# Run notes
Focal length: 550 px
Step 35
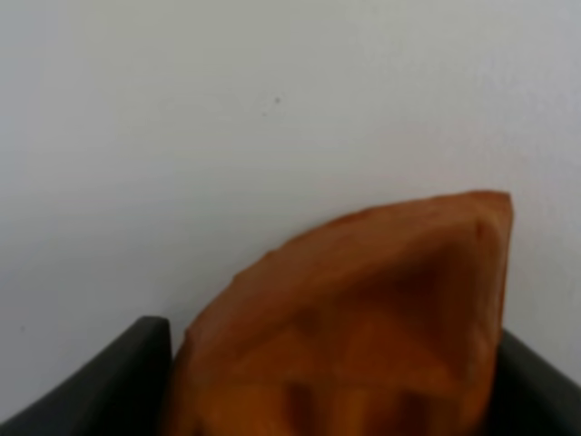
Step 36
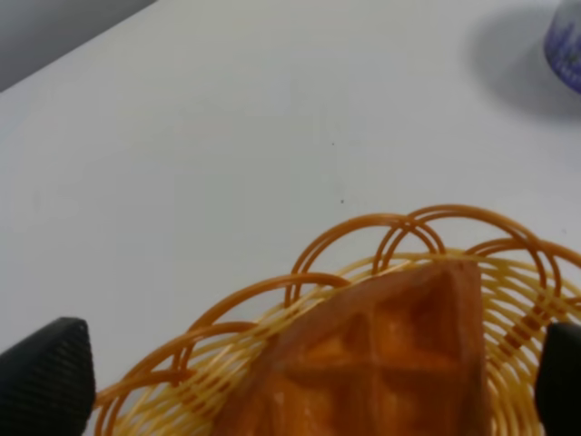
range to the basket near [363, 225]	0.233 m
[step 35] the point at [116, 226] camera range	0.127 m
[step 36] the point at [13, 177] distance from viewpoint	0.254 m
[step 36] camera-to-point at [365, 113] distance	0.265 m
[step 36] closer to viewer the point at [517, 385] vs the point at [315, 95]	the point at [517, 385]
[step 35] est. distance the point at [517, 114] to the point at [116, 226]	0.092 m
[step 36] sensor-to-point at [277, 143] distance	0.258 m
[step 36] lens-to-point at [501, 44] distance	0.284 m
